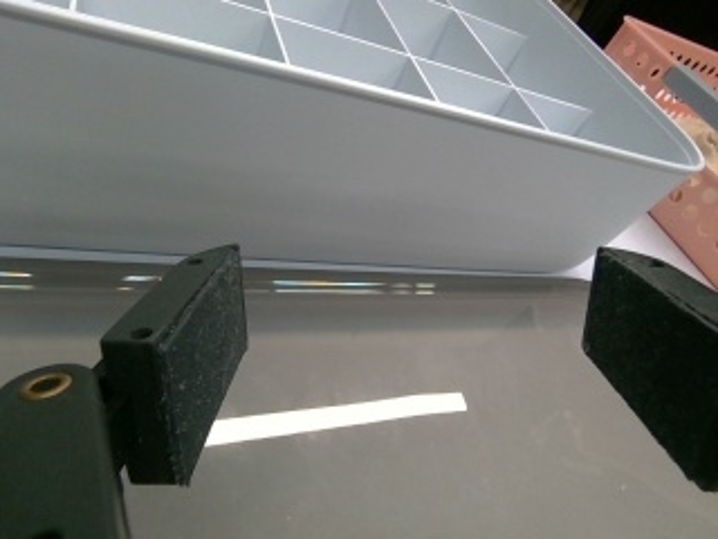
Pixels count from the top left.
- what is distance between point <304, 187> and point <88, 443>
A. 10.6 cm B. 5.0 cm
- A. 10.6 cm
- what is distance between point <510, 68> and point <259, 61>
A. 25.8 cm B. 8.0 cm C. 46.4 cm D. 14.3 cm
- A. 25.8 cm
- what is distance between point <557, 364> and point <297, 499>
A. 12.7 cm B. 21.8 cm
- A. 12.7 cm
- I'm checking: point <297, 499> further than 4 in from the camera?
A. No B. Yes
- B. Yes
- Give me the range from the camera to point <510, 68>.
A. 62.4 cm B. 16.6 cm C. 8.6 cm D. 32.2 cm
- D. 32.2 cm
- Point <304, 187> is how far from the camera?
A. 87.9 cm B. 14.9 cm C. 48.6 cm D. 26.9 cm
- B. 14.9 cm
